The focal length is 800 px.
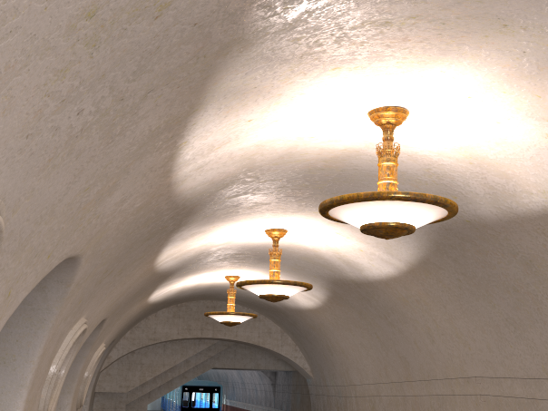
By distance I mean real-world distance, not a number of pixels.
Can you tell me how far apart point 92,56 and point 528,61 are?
3023 millimetres

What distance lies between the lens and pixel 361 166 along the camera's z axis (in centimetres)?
747

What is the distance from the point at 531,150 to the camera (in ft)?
20.1

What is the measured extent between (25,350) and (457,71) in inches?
165

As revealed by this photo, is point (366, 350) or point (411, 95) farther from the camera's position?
point (366, 350)

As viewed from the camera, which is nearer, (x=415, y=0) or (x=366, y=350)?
(x=415, y=0)

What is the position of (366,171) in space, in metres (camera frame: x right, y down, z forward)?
(0.88, -0.32, 7.61)

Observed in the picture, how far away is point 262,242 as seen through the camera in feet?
38.1

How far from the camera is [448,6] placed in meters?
4.34

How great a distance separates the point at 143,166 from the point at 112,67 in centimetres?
193

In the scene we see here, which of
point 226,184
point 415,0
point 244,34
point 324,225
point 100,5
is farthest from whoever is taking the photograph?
point 324,225

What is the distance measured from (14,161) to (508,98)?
3.61m

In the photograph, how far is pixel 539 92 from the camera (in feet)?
17.4

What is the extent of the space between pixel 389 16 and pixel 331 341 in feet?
42.3

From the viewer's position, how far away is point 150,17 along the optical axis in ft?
9.90

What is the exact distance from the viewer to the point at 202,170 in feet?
20.9

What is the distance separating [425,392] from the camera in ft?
40.9

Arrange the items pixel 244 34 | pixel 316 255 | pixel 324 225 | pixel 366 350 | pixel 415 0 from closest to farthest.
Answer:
1. pixel 244 34
2. pixel 415 0
3. pixel 324 225
4. pixel 316 255
5. pixel 366 350

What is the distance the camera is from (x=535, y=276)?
792cm

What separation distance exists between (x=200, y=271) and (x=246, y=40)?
1026 cm

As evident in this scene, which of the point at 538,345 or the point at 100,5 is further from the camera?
the point at 538,345

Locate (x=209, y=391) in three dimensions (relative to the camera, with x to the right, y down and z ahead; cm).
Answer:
(-322, 924, 3956)

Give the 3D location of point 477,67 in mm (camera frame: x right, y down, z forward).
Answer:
(1288, -870, 5129)
